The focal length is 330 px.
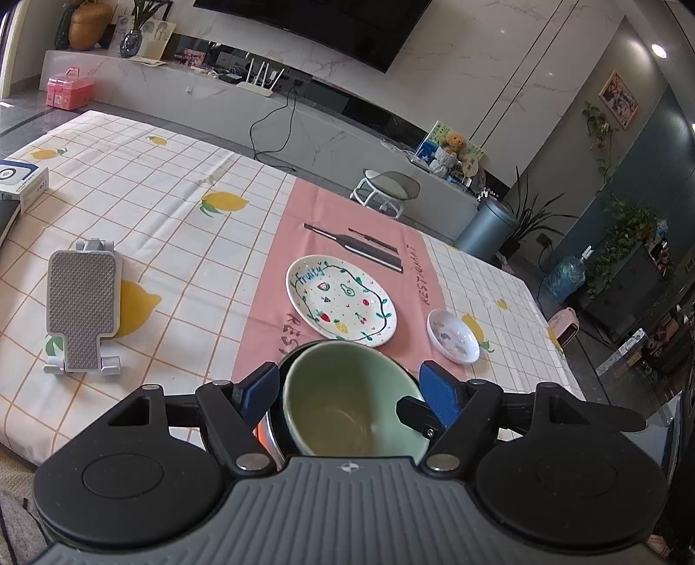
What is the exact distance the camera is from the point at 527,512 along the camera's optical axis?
0.132ft

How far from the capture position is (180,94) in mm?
1383

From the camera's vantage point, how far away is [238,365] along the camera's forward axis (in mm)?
278

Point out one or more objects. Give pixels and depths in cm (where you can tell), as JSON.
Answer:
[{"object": "small white dish", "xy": [454, 337], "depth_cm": 47.3}, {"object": "pale green ceramic bowl", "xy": [348, 404]}]

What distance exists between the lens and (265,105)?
1.50 metres

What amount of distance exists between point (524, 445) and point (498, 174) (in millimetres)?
2369

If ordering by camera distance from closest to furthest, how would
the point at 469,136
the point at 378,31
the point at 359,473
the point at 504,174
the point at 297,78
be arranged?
the point at 359,473 → the point at 378,31 → the point at 297,78 → the point at 469,136 → the point at 504,174

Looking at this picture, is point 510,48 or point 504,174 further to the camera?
point 504,174

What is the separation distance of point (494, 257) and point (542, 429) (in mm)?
2140

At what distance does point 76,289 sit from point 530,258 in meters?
2.93

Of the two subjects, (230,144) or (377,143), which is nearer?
(230,144)

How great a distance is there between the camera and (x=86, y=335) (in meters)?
0.19

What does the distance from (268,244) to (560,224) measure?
2.68 meters

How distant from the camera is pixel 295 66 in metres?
1.56

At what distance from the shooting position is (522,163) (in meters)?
1.95

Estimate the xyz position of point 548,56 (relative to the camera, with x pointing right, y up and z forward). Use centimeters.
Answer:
(132.3, 154.9, 141.6)

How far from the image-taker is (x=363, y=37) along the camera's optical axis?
1.38m

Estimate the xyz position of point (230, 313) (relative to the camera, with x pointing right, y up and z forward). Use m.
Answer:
(-0.119, -0.023, 0.314)
